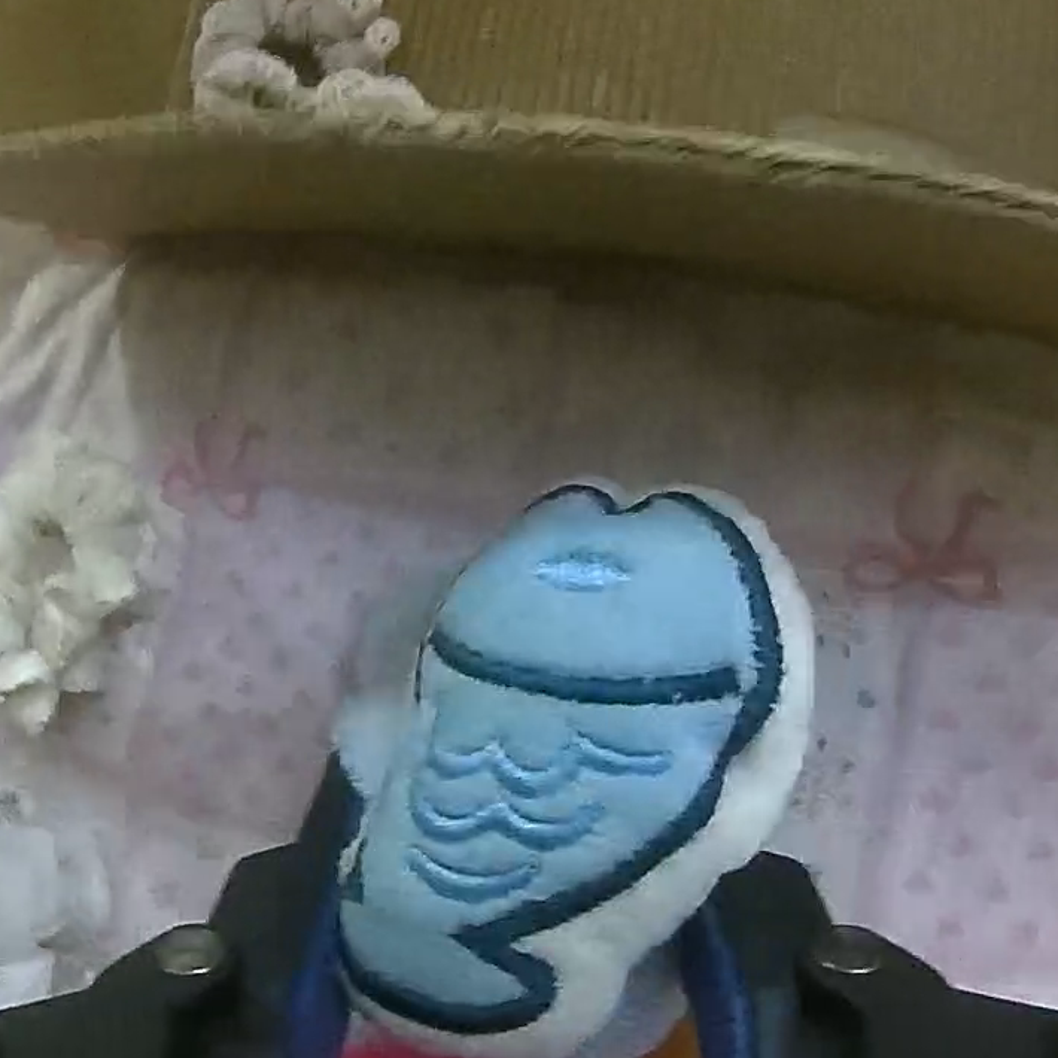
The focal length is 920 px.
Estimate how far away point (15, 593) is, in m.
0.150
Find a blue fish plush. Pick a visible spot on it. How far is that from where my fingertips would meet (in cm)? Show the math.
Where the fingertips would meet: pixel (530, 801), depth ≈ 12.9 cm
Blue fish plush: pixel (592, 750), depth ≈ 8.5 cm
Ahead = object depth - fingertip depth = 8.5 - 12.9 = -4.4 cm
Right of the fingertips ≈ 0.5 cm
Down from the fingertips ≈ -1.8 cm
Total distance = √(ahead² + right² + down²) = √((-4.4)² + 0.5² + (-1.8)²) = 4.8 cm
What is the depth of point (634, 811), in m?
0.083
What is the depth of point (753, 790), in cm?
8.7
